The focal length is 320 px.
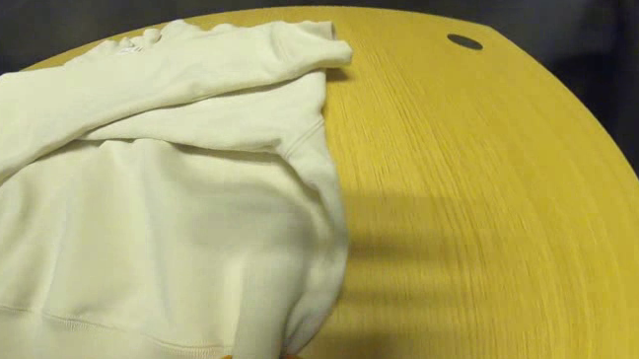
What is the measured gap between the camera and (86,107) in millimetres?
234

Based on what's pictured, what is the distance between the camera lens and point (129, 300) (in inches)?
5.26

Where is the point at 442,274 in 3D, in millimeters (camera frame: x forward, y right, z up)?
(163, 72, -57)

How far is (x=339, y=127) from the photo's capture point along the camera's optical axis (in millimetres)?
243

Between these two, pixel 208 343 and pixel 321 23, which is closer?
pixel 208 343

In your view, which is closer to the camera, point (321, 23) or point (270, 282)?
point (270, 282)

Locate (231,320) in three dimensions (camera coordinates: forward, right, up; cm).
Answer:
(13.4, -4.1, -7.6)

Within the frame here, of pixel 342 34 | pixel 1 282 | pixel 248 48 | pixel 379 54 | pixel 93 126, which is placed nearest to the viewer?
pixel 1 282

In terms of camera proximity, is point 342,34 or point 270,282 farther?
point 342,34

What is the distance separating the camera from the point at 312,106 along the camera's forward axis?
242 mm

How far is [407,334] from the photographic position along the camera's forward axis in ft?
0.457

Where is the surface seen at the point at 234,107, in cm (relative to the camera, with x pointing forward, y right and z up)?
(23.7, -6.4, 6.5)

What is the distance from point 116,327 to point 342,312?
0.121 meters

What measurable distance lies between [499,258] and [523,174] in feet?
0.318

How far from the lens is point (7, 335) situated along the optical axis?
10.0cm

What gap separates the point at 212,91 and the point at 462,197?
0.212m

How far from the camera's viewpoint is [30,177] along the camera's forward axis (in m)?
0.185

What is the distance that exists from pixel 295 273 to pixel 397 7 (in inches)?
22.38

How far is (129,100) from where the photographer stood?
0.765 ft

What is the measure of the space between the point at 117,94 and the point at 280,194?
0.206 m

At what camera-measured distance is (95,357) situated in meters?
0.108

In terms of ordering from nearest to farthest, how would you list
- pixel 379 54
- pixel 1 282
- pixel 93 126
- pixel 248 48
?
pixel 1 282 < pixel 93 126 < pixel 248 48 < pixel 379 54

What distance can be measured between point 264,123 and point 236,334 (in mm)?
161
